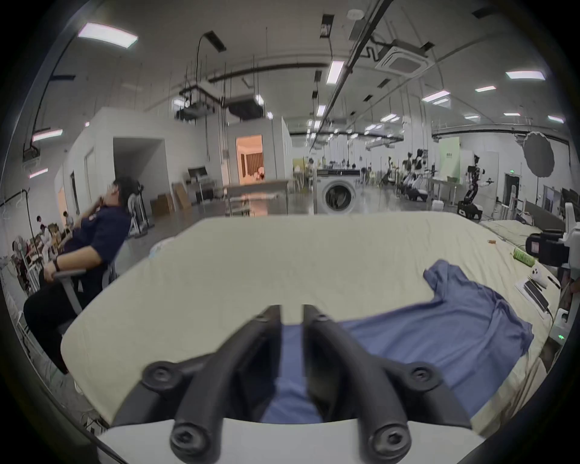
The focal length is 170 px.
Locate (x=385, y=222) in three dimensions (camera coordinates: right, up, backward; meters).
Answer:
(0.512, 0.054, -0.836)

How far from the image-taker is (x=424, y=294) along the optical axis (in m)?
0.331

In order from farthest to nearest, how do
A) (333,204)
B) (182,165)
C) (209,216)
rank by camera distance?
1. (182,165)
2. (209,216)
3. (333,204)

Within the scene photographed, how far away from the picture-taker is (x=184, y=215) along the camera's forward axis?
396.9 centimetres

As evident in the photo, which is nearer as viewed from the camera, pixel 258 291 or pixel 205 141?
pixel 258 291

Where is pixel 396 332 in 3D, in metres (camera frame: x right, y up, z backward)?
(0.210, -0.198, -0.258)

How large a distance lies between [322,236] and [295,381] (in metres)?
0.576

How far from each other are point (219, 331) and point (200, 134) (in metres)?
7.296

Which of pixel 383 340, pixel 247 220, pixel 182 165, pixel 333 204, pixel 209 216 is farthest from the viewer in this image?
pixel 182 165

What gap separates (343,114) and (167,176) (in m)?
8.280

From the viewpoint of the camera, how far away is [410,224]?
0.782 metres

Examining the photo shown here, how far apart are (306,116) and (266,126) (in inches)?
113.20

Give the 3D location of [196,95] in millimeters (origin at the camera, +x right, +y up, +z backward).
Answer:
(-3229, 4719, -4011)

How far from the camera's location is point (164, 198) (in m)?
4.139

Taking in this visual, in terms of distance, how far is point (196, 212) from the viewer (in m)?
4.119

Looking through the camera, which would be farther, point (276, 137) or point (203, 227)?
point (276, 137)

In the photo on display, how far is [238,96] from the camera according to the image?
4269mm

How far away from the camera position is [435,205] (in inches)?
131.80

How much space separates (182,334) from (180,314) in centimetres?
6.2

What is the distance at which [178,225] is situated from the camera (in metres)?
3.060

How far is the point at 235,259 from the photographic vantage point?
1.860 ft

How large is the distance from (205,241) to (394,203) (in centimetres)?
455.7
